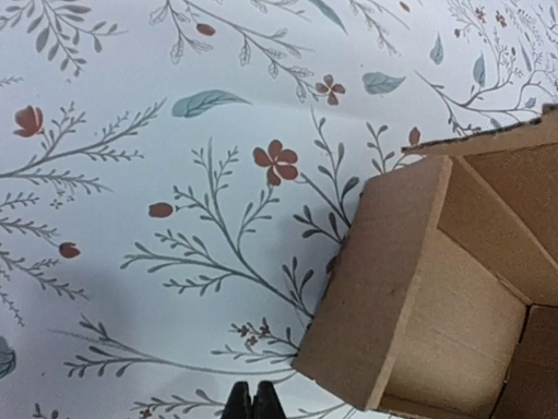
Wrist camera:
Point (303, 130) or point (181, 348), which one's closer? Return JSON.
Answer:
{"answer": "point (181, 348)"}
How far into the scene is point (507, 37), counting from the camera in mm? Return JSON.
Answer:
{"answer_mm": 250}
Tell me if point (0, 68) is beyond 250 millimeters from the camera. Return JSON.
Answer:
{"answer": false}
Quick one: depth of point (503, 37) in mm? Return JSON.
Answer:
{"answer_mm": 247}
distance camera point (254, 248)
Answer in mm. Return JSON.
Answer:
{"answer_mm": 144}
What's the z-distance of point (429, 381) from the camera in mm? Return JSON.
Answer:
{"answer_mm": 178}
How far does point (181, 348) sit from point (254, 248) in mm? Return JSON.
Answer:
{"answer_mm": 48}
